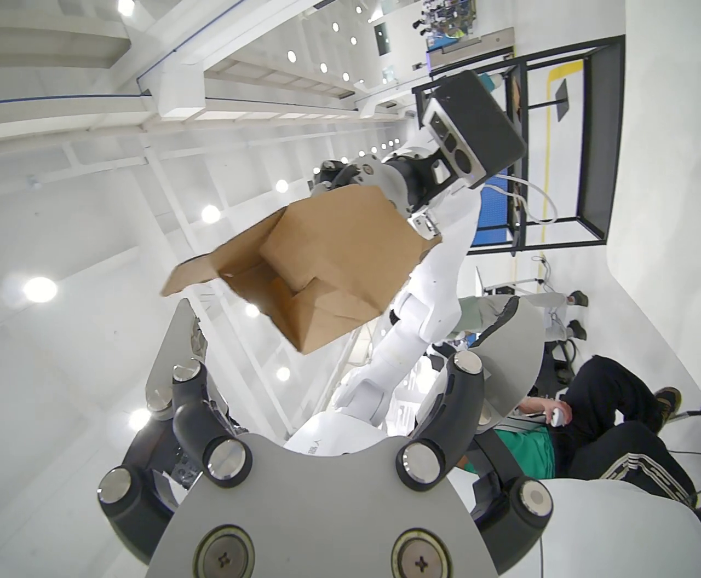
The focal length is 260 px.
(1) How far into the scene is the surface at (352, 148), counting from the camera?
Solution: 576.5 cm
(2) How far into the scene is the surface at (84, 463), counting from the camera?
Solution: 266.5 cm
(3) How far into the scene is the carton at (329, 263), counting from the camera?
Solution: 14.0 cm
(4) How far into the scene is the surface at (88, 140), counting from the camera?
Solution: 275.1 cm
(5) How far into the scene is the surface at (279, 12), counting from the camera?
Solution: 258.7 cm
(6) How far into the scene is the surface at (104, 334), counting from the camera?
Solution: 288.4 cm
